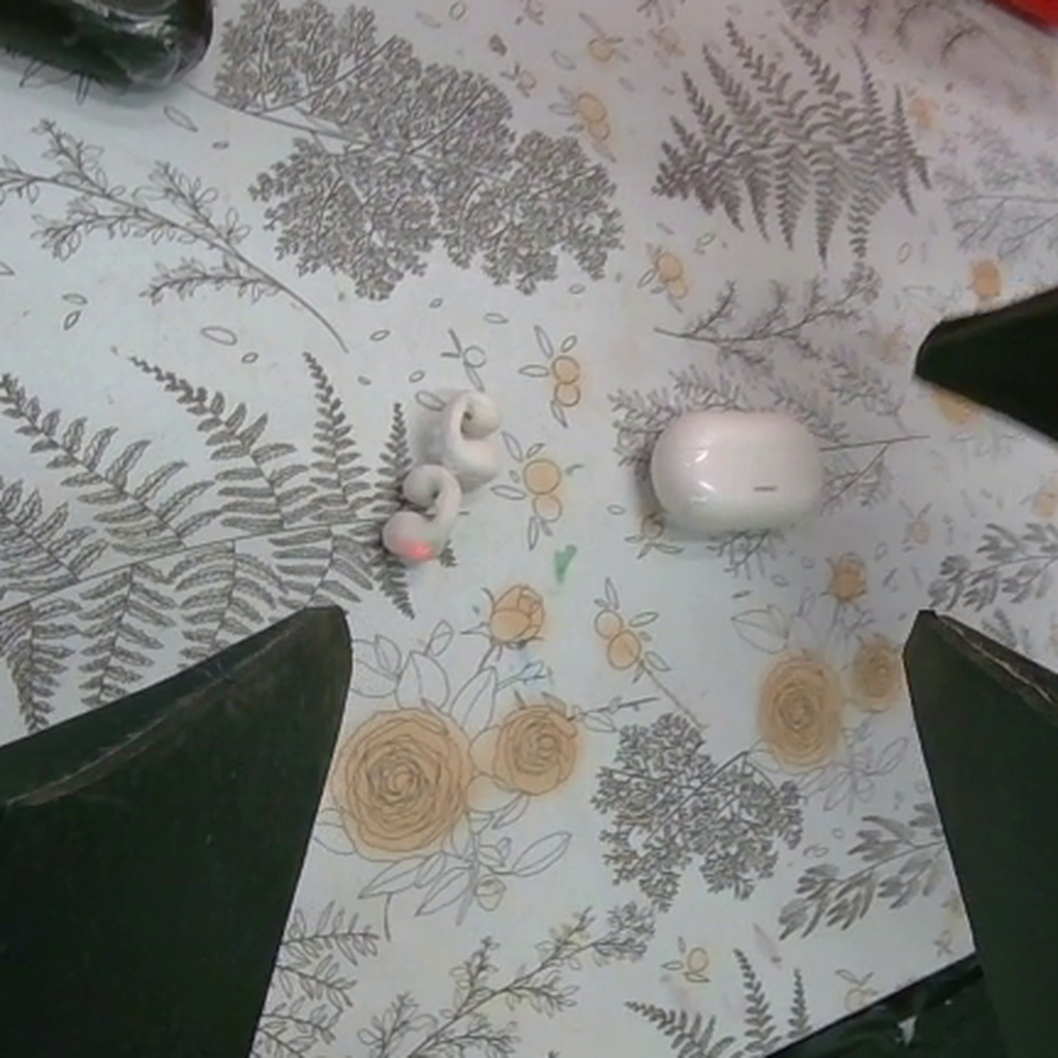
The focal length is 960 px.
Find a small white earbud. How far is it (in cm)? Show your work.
Location: (415, 535)
Edge pixels: (404, 559), (445, 470)
Apparent span = sqrt((445 - 404)**2 + (559 - 470)**2) = 98 px
Real span ~ 2.7 cm
Depth = focal length * real span / apparent span = 960 * 2.7 / 98 = 26.4 cm
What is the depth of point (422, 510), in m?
0.273
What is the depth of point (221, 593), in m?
0.244
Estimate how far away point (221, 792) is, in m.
0.106
